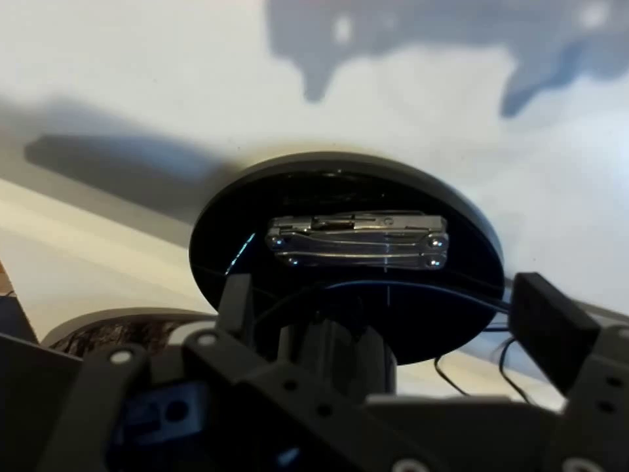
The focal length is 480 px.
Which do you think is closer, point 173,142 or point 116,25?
point 116,25

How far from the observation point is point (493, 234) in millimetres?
290

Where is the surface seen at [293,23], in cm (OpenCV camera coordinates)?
(-1.0, -9.6, 21.8)

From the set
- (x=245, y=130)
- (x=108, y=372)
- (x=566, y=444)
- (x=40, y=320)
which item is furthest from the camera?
(x=40, y=320)

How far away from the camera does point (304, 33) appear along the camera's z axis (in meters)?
0.22

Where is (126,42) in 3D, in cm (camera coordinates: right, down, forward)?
(-9.2, -9.4, 23.0)

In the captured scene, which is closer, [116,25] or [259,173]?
[116,25]

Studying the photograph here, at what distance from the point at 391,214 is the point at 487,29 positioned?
0.10m

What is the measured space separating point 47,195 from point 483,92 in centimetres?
26.7

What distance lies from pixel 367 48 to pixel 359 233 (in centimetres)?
9.0

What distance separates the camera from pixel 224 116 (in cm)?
25.3

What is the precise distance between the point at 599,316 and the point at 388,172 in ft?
0.64

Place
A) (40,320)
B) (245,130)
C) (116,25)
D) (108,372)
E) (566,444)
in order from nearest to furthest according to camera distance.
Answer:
(566,444) → (108,372) → (116,25) → (245,130) → (40,320)

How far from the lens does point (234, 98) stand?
24.5cm

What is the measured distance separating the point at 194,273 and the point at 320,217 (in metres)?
0.11

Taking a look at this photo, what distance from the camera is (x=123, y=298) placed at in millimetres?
374

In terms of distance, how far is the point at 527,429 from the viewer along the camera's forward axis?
9.0 cm

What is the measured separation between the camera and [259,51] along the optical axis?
227 millimetres

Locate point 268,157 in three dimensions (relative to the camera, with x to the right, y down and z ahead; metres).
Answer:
(-0.026, -0.044, 0.269)

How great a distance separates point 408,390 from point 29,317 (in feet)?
1.10

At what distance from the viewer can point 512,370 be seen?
1.266 ft

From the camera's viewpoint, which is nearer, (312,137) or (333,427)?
(333,427)

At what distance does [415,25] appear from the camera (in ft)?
0.70
